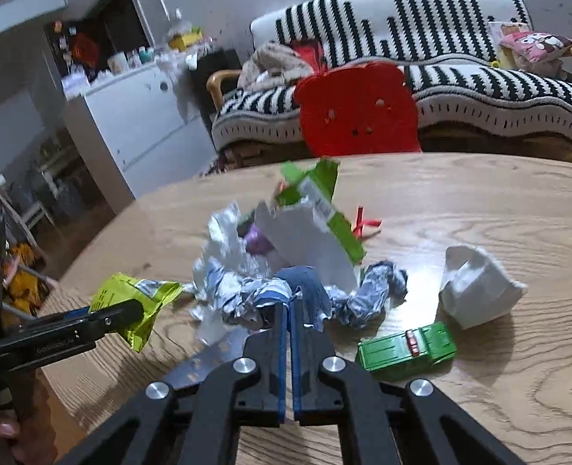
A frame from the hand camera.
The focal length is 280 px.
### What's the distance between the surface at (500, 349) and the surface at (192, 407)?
~22 centimetres

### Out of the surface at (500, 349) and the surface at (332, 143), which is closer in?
the surface at (500, 349)

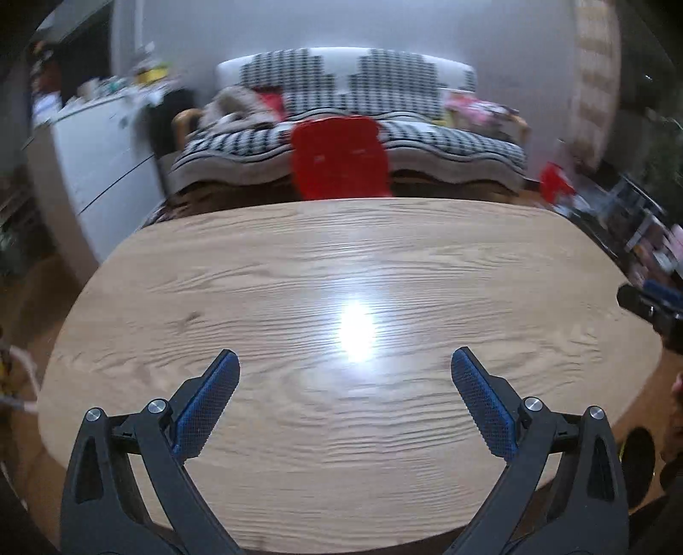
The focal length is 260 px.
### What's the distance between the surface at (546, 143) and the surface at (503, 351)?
~240 centimetres

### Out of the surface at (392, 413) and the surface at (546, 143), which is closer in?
the surface at (392, 413)

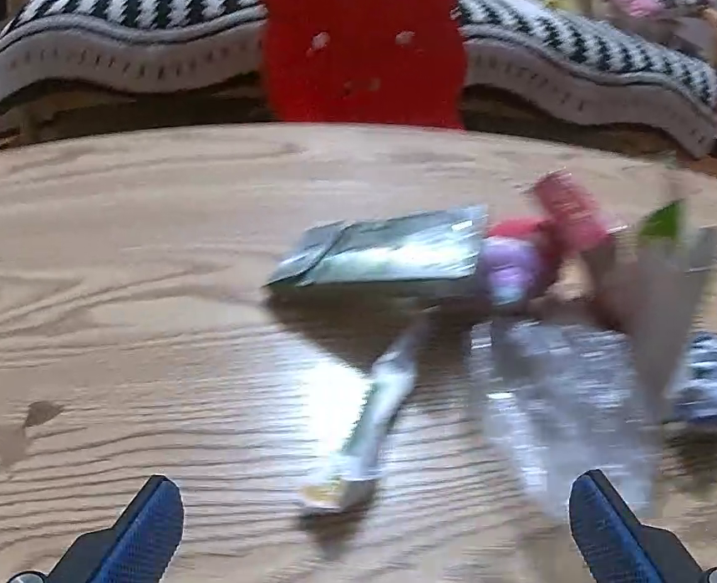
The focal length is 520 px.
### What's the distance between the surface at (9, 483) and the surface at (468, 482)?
~20 centimetres

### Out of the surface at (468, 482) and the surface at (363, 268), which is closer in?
the surface at (468, 482)

